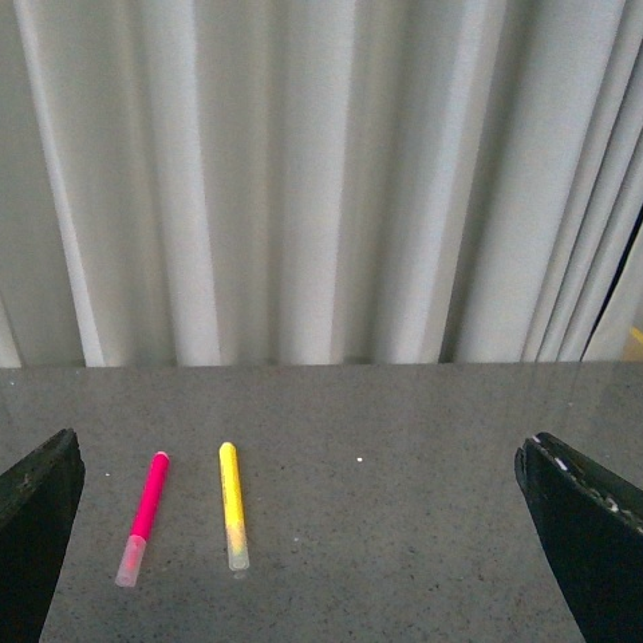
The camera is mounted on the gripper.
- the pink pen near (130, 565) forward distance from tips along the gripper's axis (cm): 18.7
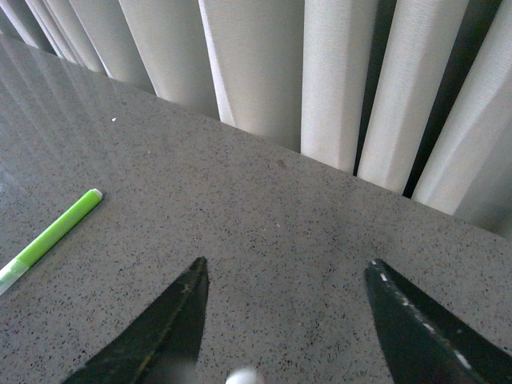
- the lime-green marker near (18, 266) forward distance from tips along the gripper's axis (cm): 15.0
